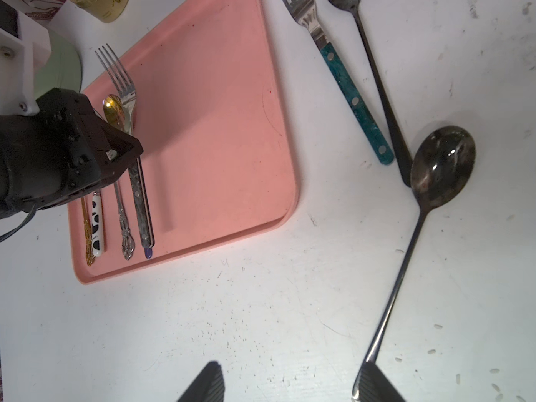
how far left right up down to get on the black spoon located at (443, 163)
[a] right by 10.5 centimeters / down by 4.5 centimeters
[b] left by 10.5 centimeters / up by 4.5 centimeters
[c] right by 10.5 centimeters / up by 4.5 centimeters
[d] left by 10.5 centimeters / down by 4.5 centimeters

[c] right by 10.5 centimeters / up by 4.5 centimeters

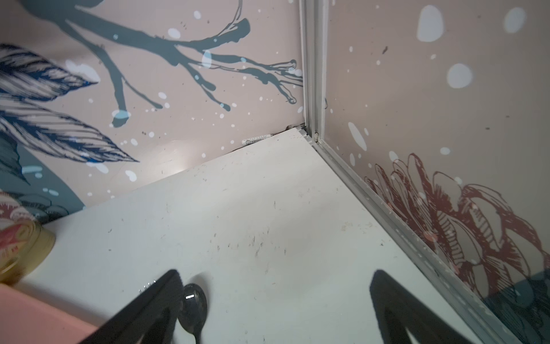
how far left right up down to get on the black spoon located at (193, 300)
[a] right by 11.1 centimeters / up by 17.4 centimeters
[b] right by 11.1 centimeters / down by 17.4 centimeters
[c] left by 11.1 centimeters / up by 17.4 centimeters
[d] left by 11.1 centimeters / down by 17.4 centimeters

[d] left by 11.1 centimeters / down by 17.4 centimeters

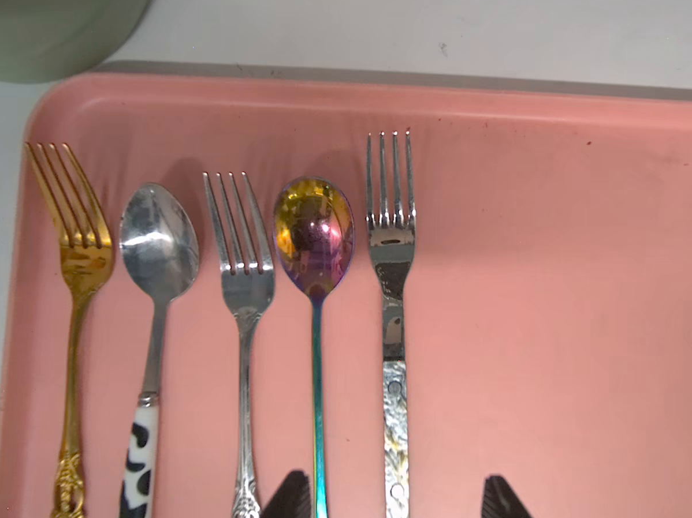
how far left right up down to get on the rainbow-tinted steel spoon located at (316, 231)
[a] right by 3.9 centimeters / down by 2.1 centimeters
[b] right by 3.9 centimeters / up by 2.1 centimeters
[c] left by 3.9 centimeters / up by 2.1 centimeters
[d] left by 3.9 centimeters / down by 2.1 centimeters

[c] left by 3.9 centimeters / up by 2.1 centimeters

